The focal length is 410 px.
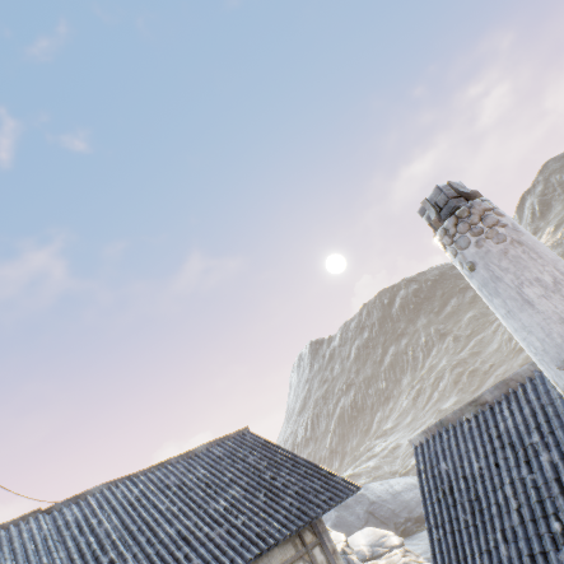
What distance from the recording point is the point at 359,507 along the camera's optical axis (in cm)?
3305

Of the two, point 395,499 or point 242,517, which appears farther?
point 395,499

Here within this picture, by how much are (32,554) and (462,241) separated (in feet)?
32.0

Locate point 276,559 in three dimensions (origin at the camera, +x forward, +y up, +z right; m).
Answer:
(8.42, -5.64, -0.12)

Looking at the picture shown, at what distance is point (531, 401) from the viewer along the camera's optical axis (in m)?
6.87

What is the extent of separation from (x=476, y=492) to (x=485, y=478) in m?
0.29

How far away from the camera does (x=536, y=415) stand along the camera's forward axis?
6679mm

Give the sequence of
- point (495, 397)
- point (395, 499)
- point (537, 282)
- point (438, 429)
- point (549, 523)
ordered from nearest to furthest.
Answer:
point (537, 282), point (549, 523), point (495, 397), point (438, 429), point (395, 499)

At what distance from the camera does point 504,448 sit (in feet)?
22.9

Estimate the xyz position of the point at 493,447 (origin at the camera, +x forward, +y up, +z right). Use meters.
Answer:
(7.19, -2.84, 3.62)

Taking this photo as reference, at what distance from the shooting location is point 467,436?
779 cm

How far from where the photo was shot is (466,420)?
7.94m

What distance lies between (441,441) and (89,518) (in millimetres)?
7804

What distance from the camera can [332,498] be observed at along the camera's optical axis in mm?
9244

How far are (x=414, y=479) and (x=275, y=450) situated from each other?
1254 inches

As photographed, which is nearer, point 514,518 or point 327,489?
point 514,518

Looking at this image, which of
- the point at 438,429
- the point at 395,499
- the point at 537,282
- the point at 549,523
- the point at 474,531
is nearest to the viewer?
the point at 537,282

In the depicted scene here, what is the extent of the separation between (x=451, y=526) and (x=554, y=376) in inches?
186

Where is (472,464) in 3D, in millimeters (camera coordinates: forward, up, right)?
(7452, -3239, 3388)

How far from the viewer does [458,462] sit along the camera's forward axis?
7676 millimetres

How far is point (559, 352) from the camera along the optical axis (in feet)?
12.7

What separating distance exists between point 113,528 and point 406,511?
101 ft

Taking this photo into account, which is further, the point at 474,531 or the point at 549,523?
the point at 474,531
